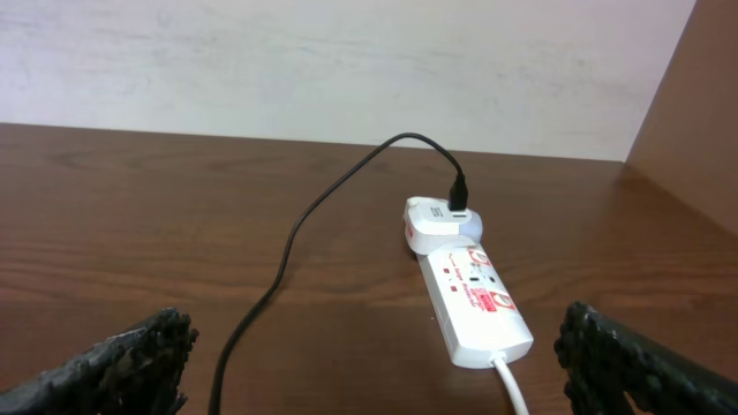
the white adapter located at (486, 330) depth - 0.28 m
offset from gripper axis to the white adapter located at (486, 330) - Right 0.09 m, down 0.13 m
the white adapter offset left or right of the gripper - Right 0.09 m
